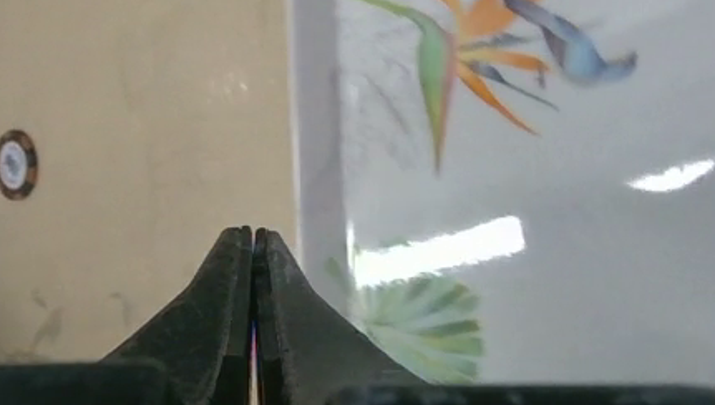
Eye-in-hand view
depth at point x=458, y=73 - 23.9 cm
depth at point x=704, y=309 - 21.0 cm
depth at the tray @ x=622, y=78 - 21.4 cm
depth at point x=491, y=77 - 23.4 cm
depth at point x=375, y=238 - 26.0 cm
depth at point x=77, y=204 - 35.5 cm
